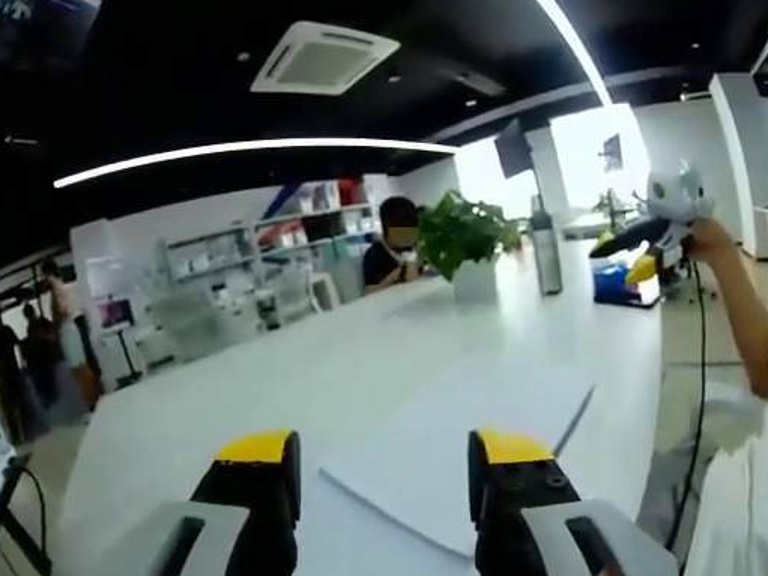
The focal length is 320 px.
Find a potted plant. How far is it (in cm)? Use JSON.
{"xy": [463, 232], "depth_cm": 86.9}
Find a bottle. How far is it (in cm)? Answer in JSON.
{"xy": [540, 224], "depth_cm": 78.2}
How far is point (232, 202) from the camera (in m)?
4.931
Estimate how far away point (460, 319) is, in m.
0.805
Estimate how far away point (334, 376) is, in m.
0.629
